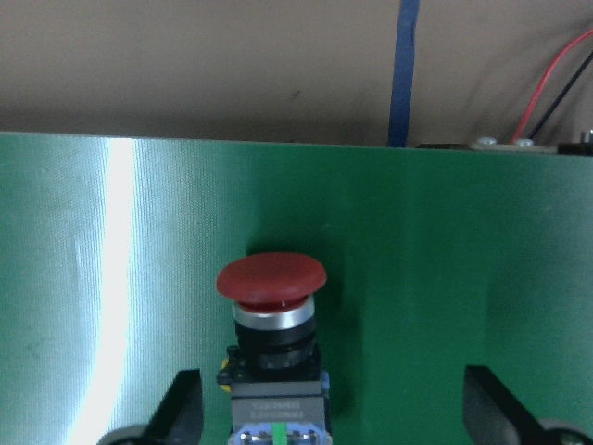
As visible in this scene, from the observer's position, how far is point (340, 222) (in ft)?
0.549

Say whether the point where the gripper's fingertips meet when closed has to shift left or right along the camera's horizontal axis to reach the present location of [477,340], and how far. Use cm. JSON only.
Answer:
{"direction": "right", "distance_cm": 6.1}

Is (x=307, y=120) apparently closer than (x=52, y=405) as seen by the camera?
No

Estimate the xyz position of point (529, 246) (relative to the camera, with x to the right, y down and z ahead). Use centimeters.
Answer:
(8.9, 1.0, 16.7)

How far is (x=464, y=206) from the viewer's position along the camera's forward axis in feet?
0.541

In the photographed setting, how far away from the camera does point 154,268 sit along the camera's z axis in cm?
17.3

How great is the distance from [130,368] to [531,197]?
17.6cm

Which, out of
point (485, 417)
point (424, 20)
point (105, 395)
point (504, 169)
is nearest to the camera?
point (485, 417)

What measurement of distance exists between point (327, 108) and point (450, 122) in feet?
0.216

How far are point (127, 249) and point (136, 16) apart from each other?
13.0cm

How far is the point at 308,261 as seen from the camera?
0.154m

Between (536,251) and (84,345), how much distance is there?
18.8 centimetres

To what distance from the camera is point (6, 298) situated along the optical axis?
6.95 inches

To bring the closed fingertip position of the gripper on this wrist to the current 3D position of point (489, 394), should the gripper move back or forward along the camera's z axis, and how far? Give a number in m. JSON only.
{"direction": "back", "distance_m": 0.034}

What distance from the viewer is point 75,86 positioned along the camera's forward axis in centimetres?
23.0

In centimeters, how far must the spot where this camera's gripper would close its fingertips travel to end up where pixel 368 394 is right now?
2.9

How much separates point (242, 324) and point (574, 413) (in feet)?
0.478

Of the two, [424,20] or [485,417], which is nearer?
[485,417]

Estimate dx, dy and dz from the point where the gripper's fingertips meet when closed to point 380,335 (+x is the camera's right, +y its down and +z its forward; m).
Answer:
(0.021, -0.013, 0.016)

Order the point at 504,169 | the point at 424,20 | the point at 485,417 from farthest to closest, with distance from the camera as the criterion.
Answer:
1. the point at 424,20
2. the point at 504,169
3. the point at 485,417

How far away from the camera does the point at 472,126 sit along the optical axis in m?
0.227

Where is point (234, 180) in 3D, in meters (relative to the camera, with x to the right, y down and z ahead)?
(-0.026, -0.015, 0.165)

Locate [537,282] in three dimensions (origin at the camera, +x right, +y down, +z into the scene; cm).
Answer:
(9.4, 2.5, 17.0)

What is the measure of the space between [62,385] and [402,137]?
0.199 m

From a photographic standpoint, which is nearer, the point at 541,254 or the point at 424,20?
the point at 541,254

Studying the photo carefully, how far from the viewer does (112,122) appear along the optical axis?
9.14 inches

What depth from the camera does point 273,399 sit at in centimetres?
14.3
